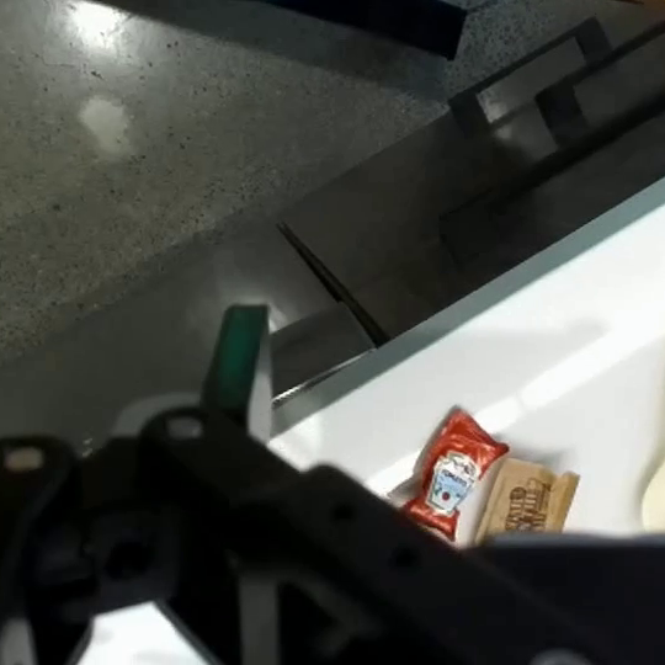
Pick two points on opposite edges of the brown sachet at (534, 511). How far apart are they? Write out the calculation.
Physical size: about 4.7 cm
Endpoints: (488, 497), (565, 520)
Apparent size = sqrt((565 - 488)^2 + (520 - 497)^2) = 80 px
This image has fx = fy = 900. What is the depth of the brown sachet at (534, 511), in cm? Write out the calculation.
Distance = focal length * physical size / apparent size = 900 * 4.7 / 80 = 52.9 cm
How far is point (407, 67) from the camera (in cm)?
137.3
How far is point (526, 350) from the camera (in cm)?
50.9
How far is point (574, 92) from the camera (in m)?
0.832
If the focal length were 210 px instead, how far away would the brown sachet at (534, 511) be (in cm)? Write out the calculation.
Distance = focal length * physical size / apparent size = 210 * 4.7 / 80 = 12.3 cm
